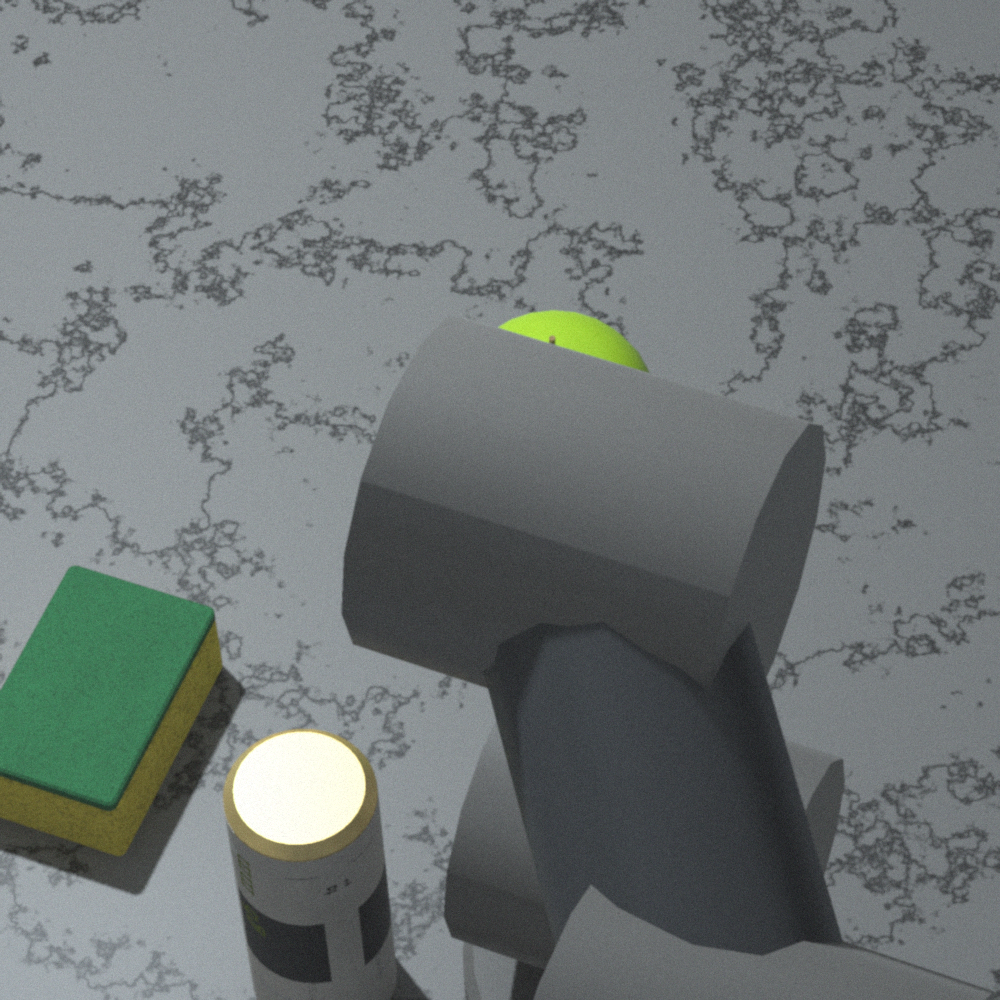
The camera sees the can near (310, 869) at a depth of 130 cm.
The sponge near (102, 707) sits 145 cm from the camera.
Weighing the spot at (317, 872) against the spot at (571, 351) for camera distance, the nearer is the spot at (571, 351).
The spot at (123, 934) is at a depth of 143 cm.
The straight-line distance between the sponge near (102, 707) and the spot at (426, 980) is 16 cm.
